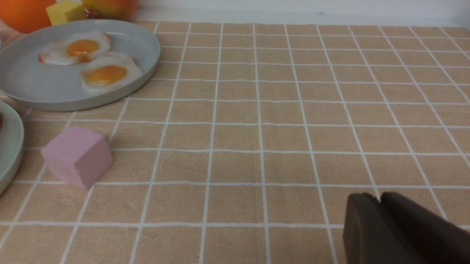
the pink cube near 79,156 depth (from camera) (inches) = 10
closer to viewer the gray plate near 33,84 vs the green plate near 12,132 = green plate
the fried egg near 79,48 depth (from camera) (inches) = 17
